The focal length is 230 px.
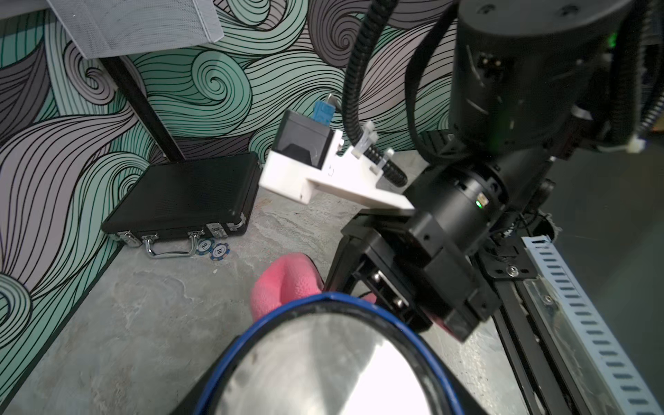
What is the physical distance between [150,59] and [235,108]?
204 millimetres

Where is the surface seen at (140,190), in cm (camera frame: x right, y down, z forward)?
(-43.6, -4.7, 54.1)

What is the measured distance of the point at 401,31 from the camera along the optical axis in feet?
1.60

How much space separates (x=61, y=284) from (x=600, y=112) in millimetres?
770

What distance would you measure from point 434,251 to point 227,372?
9.5 centimetres

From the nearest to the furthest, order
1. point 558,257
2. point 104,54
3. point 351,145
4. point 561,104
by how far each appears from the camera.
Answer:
point 561,104
point 351,145
point 558,257
point 104,54

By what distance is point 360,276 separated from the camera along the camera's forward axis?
140mm

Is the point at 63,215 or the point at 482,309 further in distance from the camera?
the point at 63,215

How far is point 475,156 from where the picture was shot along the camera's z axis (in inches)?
5.83

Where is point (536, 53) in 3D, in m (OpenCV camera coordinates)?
(0.083, -0.058, 0.091)

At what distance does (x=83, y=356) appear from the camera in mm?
375

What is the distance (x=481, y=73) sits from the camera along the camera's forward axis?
0.11 m

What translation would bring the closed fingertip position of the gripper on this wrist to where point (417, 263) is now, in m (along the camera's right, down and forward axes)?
(0.046, -0.026, 0.024)

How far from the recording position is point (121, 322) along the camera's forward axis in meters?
0.40

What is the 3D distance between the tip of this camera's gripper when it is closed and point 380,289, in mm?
58

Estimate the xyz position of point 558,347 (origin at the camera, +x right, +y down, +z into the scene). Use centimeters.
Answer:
(29.2, 16.1, 29.2)

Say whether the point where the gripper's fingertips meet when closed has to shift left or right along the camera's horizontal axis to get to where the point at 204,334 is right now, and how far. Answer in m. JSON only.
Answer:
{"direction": "left", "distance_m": 0.196}

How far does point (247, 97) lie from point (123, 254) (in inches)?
17.54

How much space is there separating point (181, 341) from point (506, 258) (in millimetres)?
526

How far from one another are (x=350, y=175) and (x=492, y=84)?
0.08 m

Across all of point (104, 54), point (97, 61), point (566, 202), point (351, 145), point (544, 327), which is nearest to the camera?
point (351, 145)

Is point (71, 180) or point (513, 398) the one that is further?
point (71, 180)

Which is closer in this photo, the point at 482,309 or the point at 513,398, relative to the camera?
the point at 482,309

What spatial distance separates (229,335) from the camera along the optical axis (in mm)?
362

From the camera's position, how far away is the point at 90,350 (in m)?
0.38

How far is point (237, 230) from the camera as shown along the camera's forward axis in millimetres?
476

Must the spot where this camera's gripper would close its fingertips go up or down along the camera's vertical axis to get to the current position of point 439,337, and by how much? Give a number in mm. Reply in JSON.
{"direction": "down", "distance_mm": 112}
